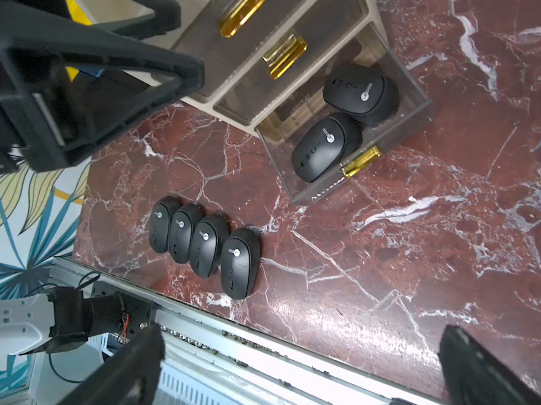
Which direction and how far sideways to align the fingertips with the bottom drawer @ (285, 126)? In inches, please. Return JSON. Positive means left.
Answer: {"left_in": 1.0}
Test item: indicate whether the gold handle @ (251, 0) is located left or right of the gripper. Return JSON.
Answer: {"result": "left"}
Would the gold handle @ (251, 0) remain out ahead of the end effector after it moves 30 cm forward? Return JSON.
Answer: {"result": false}
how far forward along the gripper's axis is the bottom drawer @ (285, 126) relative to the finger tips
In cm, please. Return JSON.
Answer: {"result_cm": 37.3}
